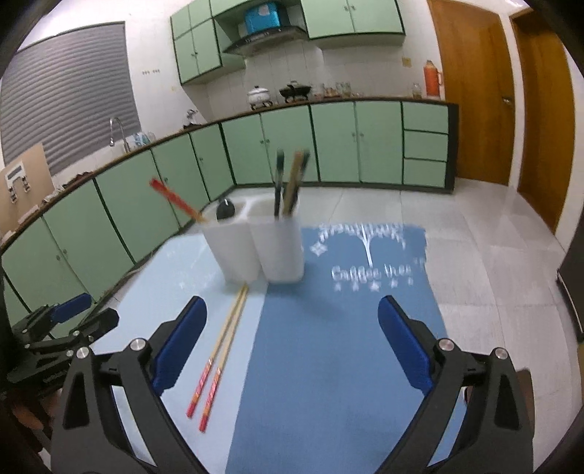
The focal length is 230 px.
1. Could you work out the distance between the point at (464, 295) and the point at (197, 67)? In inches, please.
Looks like 114.0 inches.
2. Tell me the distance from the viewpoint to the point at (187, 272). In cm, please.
Around 41.1 centimetres.
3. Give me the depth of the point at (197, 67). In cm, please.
That's 169.1 centimetres.
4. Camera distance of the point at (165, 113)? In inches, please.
Roughly 71.5 inches.
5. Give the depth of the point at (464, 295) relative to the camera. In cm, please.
The point at (464, 295) sits about 77.9 centimetres away.
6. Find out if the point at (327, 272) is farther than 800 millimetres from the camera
No.
